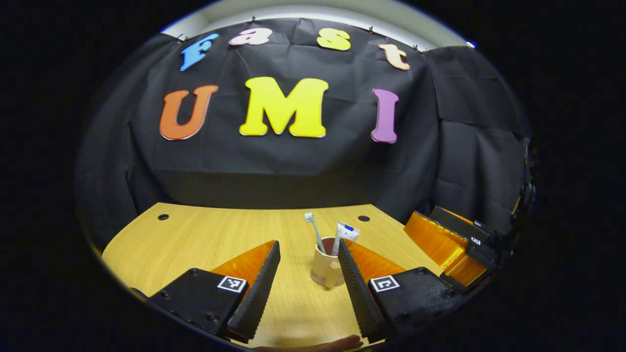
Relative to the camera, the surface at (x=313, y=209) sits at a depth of 0.640 meters.
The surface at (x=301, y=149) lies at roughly 0.547 meters from the camera.
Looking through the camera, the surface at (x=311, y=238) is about 0.469 meters away.
